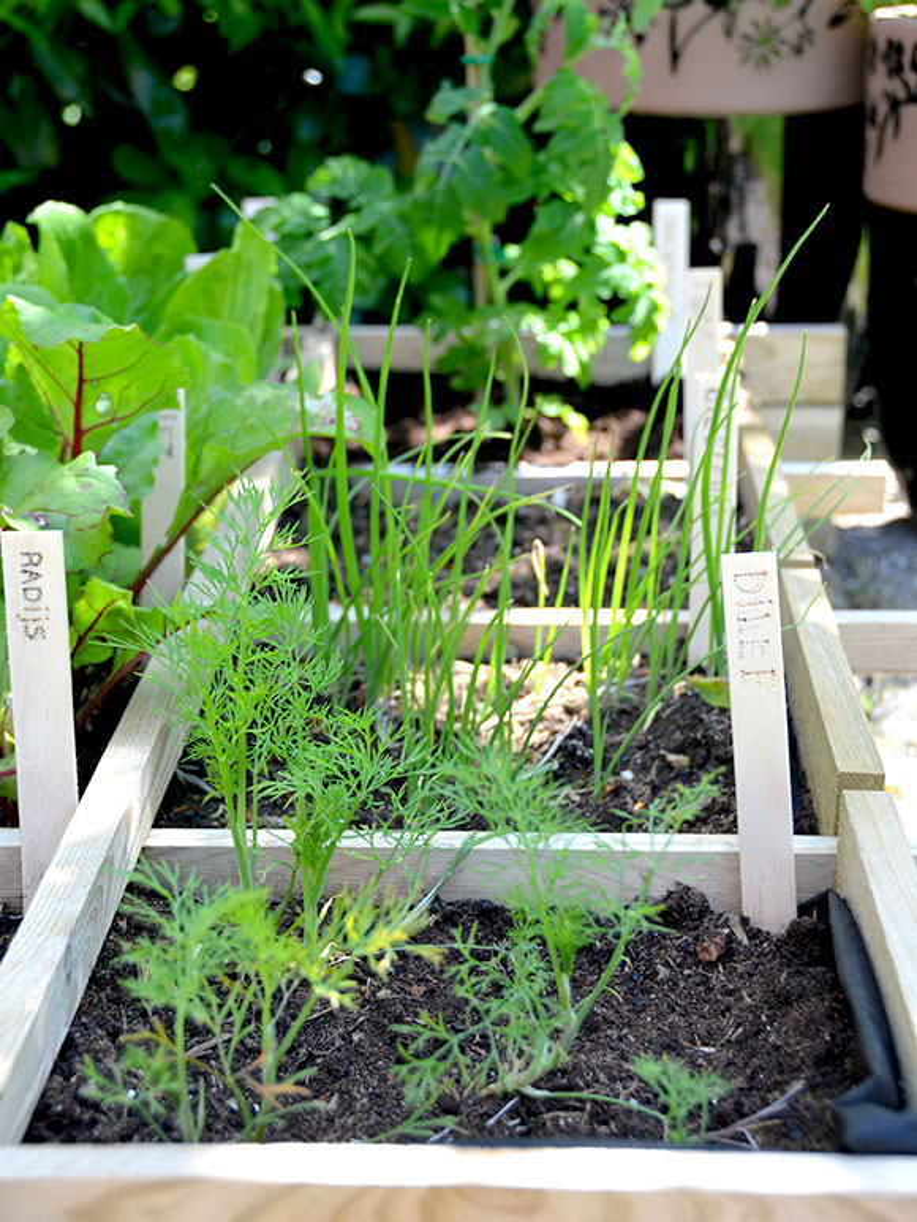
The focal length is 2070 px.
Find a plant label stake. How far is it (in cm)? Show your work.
Location: (758, 739)
Endpoints: (748, 552), (770, 928)
Size in the image = √((770 − 748)² + (928 − 552)²) = 377 px
Physical size ≈ 16.0 cm
Depth = focal length × physical size / size in the image = 2070 × 16.0 / 377 = 87.9 cm
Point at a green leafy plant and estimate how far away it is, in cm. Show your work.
Location: (535, 944)
Endpoints: (468, 1093), (573, 824)
Size in the image = √((573 − 468)² + (1093 − 824)²) = 289 px
Physical size ≈ 11.5 cm
Depth = focal length × physical size / size in the image = 2070 × 11.5 / 289 = 82.4 cm
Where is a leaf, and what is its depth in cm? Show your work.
Location: (255, 435)
Endpoints: (188, 462), (361, 399)
Size in the image = √((361 − 188)² + (462 − 399)²) = 184 px
Physical size ≈ 9.4 cm
Depth = focal length × physical size / size in the image = 2070 × 9.4 / 184 = 105.8 cm
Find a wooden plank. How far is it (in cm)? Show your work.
Location: (622, 370)
Endpoints: (285, 346), (845, 365)
Size in the image = √((845 − 285)² + (365 − 346)²) = 560 px
Physical size ≈ 42.2 cm
Depth = focal length × physical size / size in the image = 2070 × 42.2 / 560 = 156.0 cm
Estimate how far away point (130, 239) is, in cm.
130.9
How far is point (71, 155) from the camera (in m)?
1.839
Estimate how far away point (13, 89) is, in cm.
171.8
